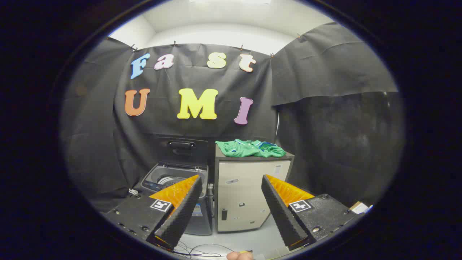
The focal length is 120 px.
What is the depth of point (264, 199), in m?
0.53
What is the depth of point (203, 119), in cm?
100.0
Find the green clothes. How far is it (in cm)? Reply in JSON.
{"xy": [253, 147], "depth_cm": 55.9}
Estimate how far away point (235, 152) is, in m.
0.48
